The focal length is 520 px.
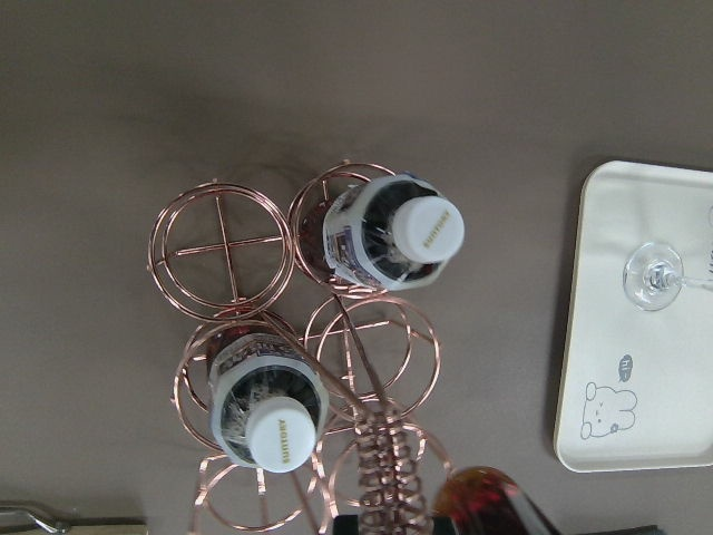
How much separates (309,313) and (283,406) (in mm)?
189

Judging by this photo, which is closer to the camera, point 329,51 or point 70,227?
point 70,227

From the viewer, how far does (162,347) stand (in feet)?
1.383

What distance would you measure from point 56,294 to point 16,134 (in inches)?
4.83

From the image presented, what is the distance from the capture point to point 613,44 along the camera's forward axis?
0.488m

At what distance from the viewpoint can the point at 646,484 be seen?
0.550 meters

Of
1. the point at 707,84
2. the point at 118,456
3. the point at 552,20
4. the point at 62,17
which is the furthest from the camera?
the point at 707,84

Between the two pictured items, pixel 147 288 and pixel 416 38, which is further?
pixel 416 38

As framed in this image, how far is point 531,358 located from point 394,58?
305 millimetres

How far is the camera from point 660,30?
0.498 meters

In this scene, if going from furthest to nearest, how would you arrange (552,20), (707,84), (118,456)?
(707,84)
(552,20)
(118,456)

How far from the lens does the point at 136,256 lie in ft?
1.347

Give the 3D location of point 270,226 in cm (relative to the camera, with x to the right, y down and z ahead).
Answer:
(-7.2, -3.7, 43.2)

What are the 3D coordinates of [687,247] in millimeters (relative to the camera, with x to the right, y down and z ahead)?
(338, -23, 528)

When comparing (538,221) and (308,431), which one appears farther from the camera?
(538,221)

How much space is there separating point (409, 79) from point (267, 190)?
0.509 ft

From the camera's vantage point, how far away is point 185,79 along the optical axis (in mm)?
406

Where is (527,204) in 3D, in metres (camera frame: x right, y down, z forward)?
(0.159, -0.062, 0.485)

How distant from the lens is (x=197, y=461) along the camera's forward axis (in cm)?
43.8

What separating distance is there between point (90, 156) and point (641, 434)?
0.581m

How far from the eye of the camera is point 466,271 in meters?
0.477

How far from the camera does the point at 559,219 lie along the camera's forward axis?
49.4 cm

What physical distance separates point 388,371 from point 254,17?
1.046 feet
